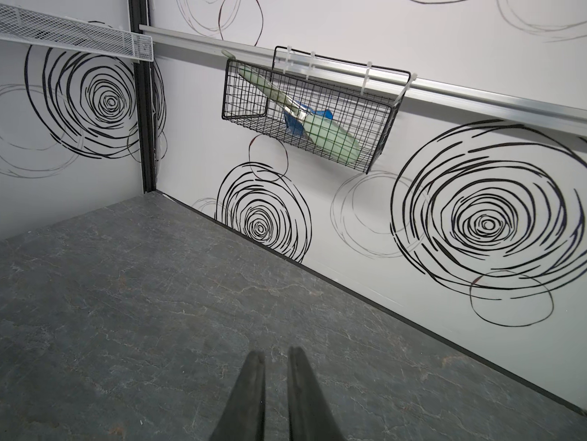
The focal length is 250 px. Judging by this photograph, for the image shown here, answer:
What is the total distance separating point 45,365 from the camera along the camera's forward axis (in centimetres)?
31.8

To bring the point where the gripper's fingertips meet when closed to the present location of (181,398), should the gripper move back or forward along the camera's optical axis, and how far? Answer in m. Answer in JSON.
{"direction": "forward", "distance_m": 0.238}

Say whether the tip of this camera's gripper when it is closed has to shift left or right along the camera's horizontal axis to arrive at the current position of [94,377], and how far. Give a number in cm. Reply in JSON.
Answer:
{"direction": "left", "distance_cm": 26.9}

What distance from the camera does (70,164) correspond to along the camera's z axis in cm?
59.1

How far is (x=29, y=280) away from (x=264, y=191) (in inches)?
20.03

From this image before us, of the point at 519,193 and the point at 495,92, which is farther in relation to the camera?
the point at 519,193

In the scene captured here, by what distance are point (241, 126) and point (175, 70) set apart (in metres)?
0.25

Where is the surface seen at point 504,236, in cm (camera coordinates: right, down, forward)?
(38.0, 2.6, 47.8)

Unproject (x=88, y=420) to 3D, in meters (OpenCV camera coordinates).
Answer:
(-0.254, 0.232, 0.287)

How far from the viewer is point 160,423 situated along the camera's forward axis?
304 millimetres

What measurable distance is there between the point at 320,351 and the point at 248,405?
0.42 metres

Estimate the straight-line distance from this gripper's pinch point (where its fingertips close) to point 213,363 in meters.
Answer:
0.35

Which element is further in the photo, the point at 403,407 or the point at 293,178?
the point at 293,178

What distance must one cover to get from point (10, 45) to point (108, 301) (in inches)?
20.10

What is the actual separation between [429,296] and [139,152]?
892 mm

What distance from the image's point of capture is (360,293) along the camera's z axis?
631 mm

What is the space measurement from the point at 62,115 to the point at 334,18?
64.5 centimetres

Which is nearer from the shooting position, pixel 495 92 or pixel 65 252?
pixel 495 92

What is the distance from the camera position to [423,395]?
1.418 feet

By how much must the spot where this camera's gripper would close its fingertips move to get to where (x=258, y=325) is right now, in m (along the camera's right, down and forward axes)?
(-0.060, 0.134, 0.366)

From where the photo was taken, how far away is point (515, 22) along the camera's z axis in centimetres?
37.7

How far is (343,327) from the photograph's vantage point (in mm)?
507

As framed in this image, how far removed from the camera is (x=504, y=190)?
45.5 centimetres

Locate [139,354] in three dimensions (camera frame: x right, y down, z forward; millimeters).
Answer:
(-238, 193, 363)

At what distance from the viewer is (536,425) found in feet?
1.45
